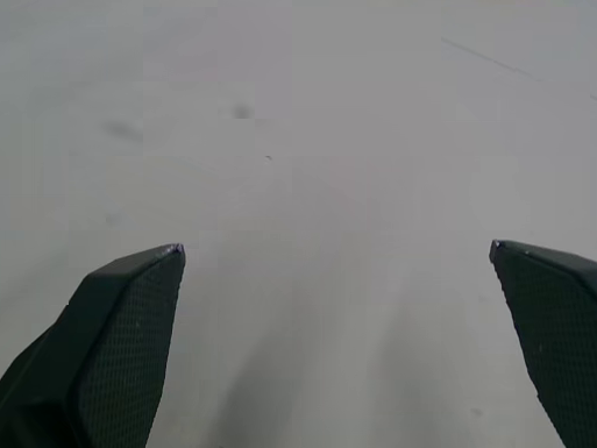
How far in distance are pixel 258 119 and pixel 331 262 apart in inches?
3.19

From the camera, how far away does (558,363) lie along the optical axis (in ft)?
0.259

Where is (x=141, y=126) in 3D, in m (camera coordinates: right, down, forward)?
(-0.065, -0.041, 0.189)

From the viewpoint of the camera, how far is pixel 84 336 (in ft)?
0.205

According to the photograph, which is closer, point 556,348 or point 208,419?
point 556,348

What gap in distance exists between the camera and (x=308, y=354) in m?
0.136

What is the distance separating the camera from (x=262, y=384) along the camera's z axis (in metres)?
0.127

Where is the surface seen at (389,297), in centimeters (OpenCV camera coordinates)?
(3.0, 2.4, 15.1)

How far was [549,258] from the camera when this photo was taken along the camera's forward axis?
3.26 inches

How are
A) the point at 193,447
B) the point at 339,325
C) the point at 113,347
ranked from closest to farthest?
the point at 113,347, the point at 193,447, the point at 339,325

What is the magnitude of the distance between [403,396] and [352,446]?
0.067 feet

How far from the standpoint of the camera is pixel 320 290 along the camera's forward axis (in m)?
0.150

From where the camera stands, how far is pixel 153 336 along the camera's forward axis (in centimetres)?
8.2

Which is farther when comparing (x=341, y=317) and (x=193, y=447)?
(x=341, y=317)

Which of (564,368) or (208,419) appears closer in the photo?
(564,368)

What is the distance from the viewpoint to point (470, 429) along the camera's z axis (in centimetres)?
12.3

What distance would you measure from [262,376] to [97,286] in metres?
0.069

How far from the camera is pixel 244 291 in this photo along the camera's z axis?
0.473ft

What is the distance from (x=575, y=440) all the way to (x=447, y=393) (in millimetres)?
57

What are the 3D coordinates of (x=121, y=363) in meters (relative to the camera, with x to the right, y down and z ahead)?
(-0.026, 0.021, 0.068)

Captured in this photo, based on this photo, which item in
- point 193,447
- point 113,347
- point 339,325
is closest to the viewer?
point 113,347

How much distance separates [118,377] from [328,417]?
7.4 cm
